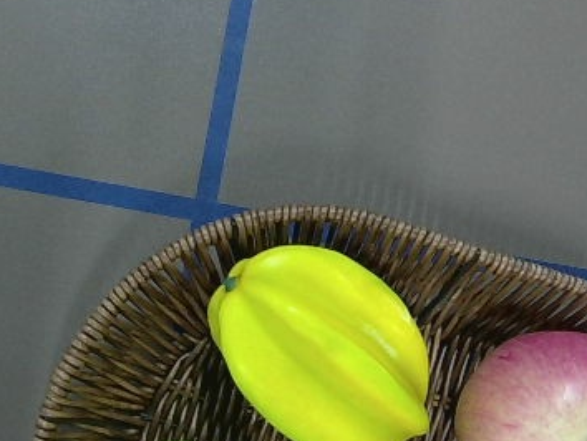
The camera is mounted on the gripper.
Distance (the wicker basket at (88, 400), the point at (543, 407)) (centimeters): 17.8
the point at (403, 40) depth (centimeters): 37.4
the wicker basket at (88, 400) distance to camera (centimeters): 30.7
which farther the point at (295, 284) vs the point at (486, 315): point at (486, 315)
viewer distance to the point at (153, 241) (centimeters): 34.5
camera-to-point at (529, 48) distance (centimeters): 38.5
